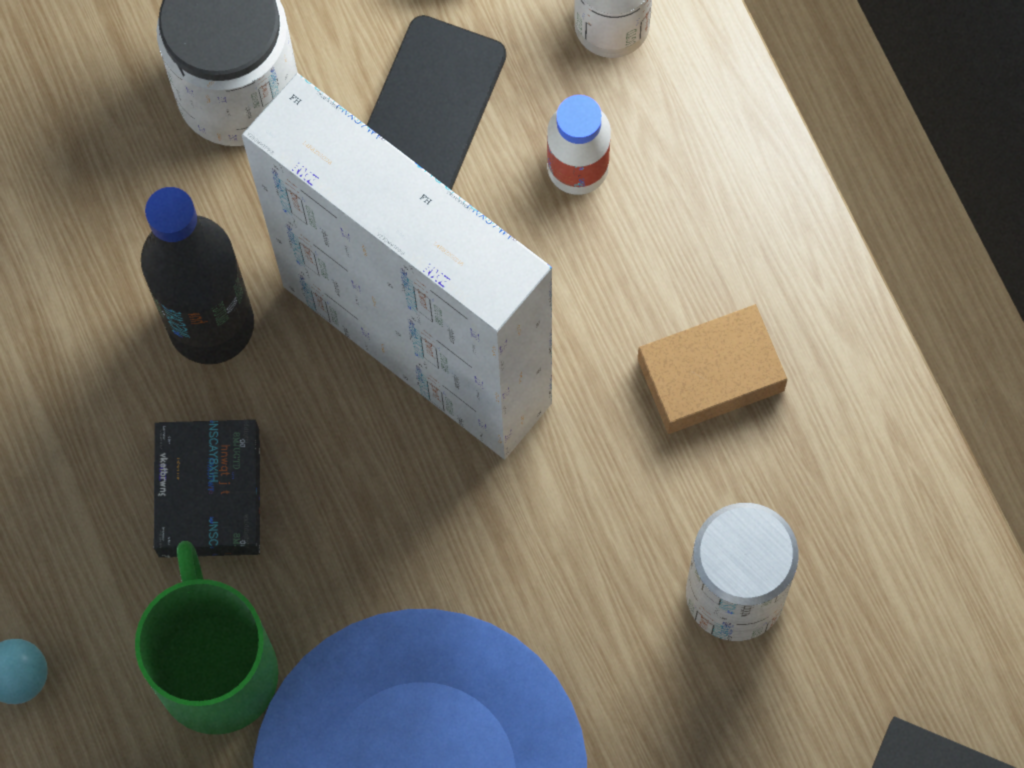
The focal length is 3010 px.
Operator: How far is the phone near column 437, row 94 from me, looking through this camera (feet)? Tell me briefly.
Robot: I'd say 6.9 ft.
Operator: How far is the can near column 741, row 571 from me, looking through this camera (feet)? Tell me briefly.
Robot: I'd say 6.2 ft.
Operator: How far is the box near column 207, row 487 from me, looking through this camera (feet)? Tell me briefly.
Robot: I'd say 6.6 ft.
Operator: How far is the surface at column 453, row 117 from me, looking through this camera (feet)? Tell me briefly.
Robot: I'd say 6.9 ft.
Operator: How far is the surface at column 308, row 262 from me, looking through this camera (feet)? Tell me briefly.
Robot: I'd say 6.4 ft.
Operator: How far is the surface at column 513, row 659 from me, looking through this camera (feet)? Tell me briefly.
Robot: I'd say 6.5 ft.
